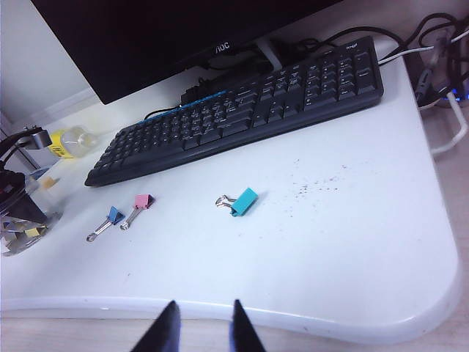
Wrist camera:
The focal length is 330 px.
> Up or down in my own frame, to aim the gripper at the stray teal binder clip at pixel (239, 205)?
Down
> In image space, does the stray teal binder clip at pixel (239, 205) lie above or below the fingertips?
Above
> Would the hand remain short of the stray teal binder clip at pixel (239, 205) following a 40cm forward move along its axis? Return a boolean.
False
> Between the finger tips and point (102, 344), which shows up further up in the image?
The finger tips
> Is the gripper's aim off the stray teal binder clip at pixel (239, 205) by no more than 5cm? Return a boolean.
False
